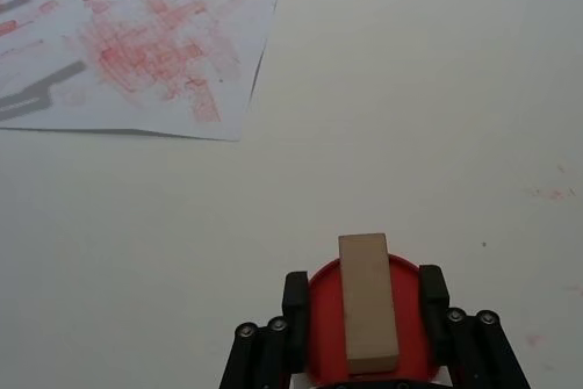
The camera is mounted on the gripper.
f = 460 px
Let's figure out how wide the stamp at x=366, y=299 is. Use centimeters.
About 1.6 centimeters.
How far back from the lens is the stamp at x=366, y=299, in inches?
About 6.1 inches.
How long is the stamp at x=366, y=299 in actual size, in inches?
About 1.8 inches.
